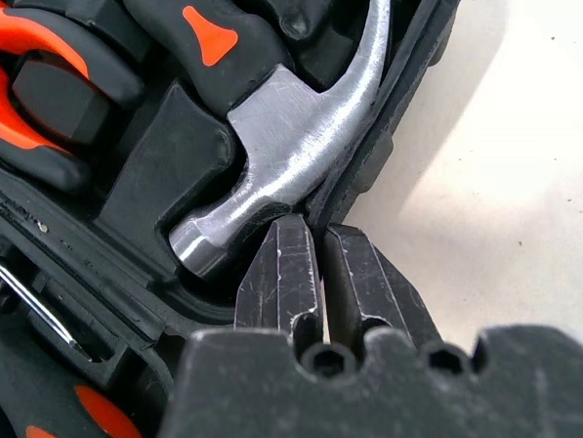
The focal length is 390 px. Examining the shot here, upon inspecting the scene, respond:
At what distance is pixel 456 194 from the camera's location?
126mm

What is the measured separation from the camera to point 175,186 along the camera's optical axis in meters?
0.11

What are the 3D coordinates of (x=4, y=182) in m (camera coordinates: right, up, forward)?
(-0.103, 0.013, 0.135)

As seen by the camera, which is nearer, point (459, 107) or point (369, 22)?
point (369, 22)

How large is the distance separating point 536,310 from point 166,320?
0.366 feet

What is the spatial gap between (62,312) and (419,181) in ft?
0.42

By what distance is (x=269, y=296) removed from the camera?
68 mm

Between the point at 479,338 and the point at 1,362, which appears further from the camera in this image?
the point at 1,362

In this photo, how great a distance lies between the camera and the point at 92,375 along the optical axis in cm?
12.8

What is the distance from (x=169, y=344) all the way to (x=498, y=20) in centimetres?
15.2

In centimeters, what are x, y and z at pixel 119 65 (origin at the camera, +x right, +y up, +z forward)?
(-6.0, 5.3, 13.2)

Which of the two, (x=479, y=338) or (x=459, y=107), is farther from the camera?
(x=459, y=107)

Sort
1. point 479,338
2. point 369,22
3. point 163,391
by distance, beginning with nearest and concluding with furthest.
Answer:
1. point 479,338
2. point 369,22
3. point 163,391

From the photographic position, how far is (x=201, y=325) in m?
0.11

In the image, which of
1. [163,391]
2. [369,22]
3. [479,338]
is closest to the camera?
[479,338]

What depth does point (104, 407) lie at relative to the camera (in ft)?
0.41

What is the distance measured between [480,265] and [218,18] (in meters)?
0.11

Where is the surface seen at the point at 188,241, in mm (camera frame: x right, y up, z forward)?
(-29, -6, 108)

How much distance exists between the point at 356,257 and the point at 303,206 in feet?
0.10

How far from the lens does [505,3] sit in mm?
131

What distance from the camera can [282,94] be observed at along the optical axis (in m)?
0.10

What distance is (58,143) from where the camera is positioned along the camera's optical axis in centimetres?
13.8

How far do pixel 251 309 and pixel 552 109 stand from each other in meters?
0.12
